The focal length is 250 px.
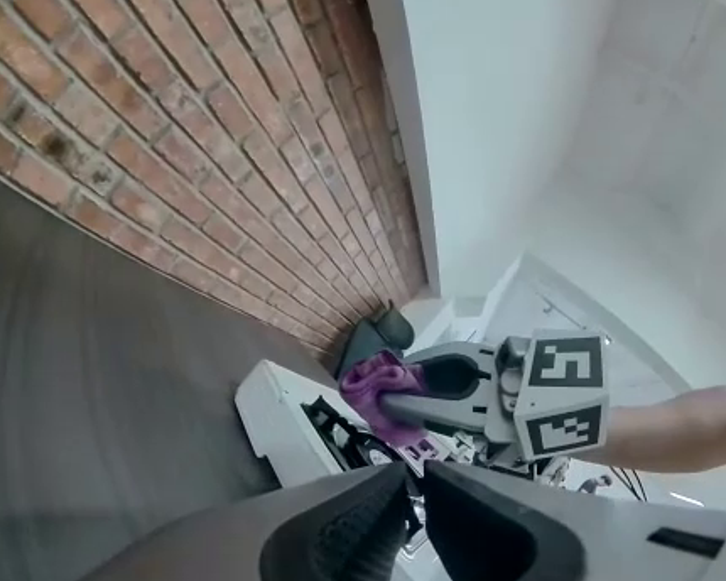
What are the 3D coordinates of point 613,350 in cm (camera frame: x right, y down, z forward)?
(376.9, 76.3, 268.4)

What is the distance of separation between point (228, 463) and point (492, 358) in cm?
30.4

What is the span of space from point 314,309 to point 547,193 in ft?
6.71

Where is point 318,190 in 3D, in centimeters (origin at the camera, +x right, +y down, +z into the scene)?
(-12.4, -27.4, 70.1)

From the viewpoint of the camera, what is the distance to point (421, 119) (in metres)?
0.59

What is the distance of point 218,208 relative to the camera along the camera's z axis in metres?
0.54

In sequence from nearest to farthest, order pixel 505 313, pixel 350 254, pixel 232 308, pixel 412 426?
pixel 412 426 < pixel 232 308 < pixel 350 254 < pixel 505 313

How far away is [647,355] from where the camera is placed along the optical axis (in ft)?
3.56

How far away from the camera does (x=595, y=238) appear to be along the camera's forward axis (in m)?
1.46

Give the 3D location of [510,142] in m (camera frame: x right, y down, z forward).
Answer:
(0.609, -0.677, 0.957)

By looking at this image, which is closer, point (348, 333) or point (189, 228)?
point (189, 228)

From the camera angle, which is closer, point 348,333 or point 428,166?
point 428,166

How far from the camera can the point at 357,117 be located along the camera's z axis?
2.080 feet

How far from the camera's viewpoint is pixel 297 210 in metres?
0.69

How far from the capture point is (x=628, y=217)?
1.43 meters

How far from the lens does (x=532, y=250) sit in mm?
1584

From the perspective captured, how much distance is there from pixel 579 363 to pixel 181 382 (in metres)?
0.43

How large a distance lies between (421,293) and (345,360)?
0.76 metres

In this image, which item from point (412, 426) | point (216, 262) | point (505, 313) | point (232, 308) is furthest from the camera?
point (505, 313)

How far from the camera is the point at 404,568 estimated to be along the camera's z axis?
5.25 inches

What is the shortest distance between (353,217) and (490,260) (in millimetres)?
1130

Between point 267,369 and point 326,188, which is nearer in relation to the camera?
point 267,369

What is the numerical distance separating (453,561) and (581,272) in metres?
2.01
